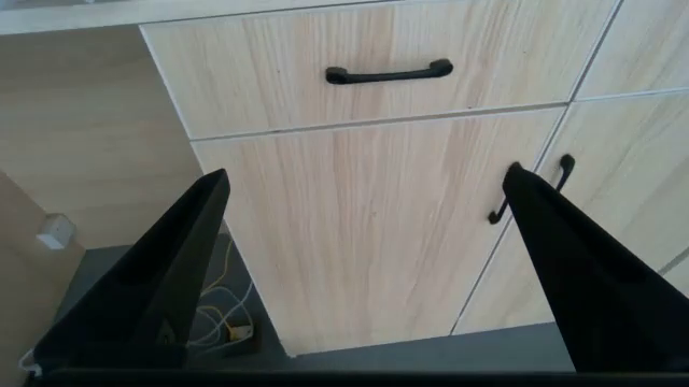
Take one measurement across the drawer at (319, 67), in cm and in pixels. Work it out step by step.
Actual size ~ 45.3 cm
Edge pixels: (165, 82), (593, 42)
Size in the image = sqrt((593 - 165)**2 + (82 - 42)**2) = 430 px
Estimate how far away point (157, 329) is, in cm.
7.0
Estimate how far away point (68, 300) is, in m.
1.129
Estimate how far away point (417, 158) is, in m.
0.485
